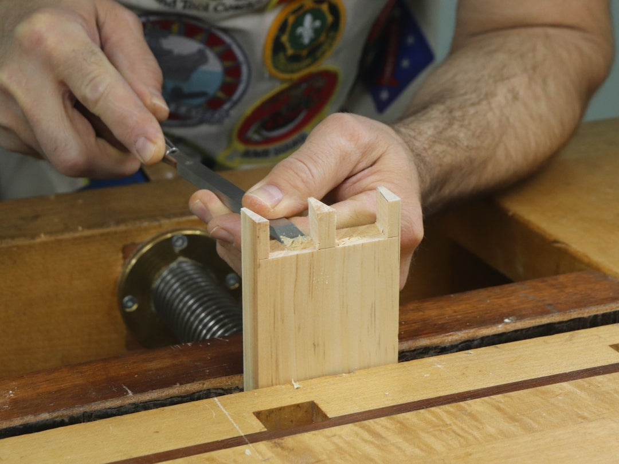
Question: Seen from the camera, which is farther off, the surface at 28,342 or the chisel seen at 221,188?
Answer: the surface at 28,342

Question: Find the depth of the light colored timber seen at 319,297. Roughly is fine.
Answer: 51 centimetres

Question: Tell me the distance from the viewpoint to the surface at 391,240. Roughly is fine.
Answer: 51 centimetres

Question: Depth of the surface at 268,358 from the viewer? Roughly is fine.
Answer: 51 centimetres

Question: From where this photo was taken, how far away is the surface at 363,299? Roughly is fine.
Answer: 52 centimetres

